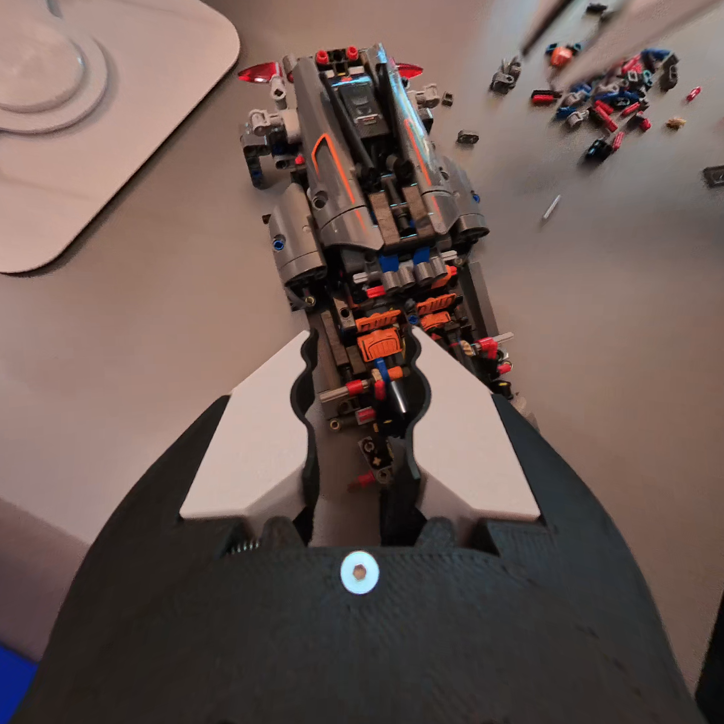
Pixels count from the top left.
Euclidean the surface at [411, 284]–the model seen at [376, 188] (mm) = 47
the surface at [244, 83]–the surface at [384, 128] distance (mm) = 142
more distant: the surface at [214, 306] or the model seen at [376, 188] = surface at [214, 306]
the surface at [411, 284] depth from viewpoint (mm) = 143
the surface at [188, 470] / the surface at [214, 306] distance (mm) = 138
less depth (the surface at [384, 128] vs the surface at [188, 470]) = surface at [188, 470]
